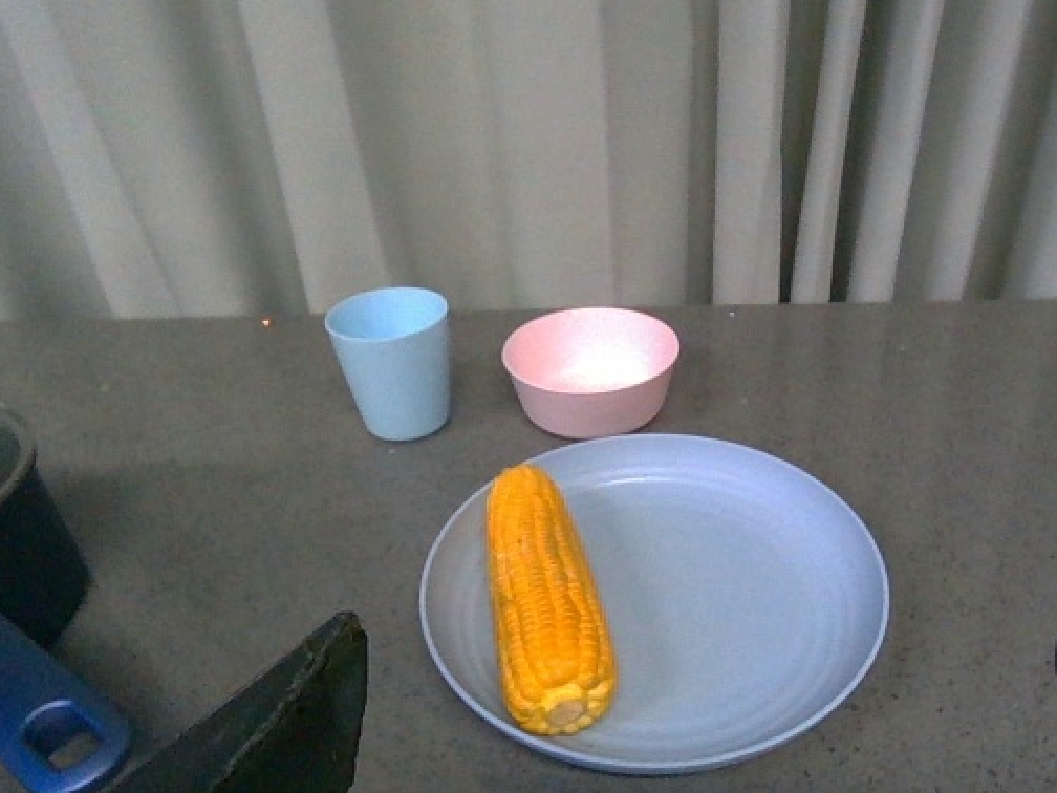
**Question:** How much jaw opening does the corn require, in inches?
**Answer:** 1.9 inches

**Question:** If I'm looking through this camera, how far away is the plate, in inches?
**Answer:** 16.2 inches

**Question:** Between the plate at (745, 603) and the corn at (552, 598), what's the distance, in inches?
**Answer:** 4.1 inches

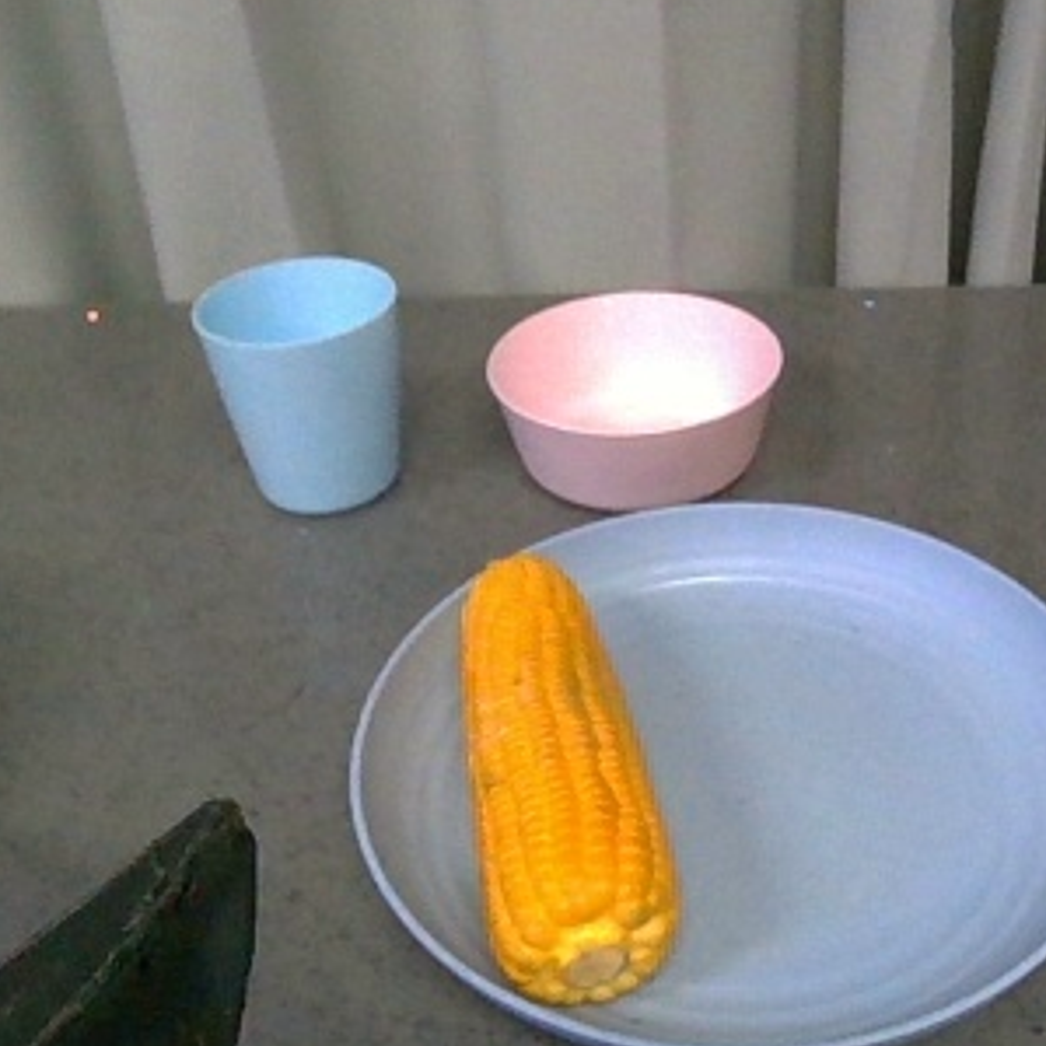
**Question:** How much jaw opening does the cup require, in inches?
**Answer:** 2.6 inches

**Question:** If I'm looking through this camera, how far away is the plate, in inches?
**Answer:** 16.7 inches

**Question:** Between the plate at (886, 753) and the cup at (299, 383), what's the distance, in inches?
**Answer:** 9.8 inches

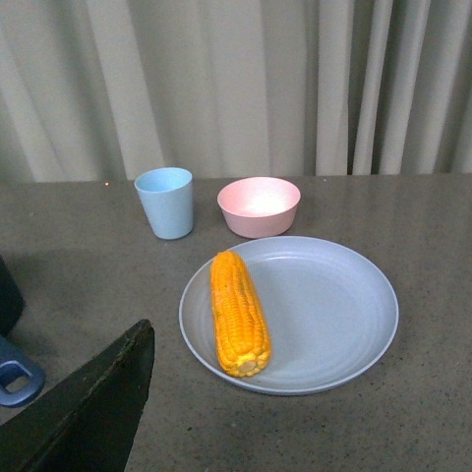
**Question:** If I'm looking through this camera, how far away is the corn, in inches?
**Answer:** 14.2 inches

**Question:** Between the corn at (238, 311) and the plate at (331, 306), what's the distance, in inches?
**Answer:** 4.5 inches

